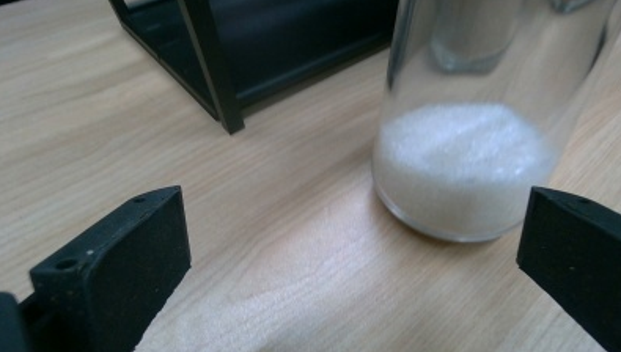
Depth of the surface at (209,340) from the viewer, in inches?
Its depth is about 4.6 inches.
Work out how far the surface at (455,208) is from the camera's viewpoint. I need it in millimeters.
119 millimeters from the camera.
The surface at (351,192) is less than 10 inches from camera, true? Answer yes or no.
yes
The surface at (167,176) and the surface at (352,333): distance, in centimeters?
Approximately 11.8 centimeters.
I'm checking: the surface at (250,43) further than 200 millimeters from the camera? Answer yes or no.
yes
